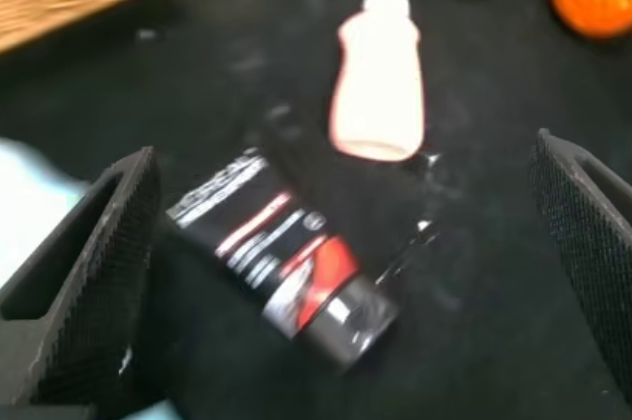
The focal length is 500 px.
To slide the black face-wash tube until it touches the pink bottle at (377, 108), which way, right or left, must the black face-wash tube be pushed as seen in the image?
right

Suppose the pink bottle at (377, 108) is moved to where the black face-wash tube now sits. Which way does it go in the image, right or left?
left

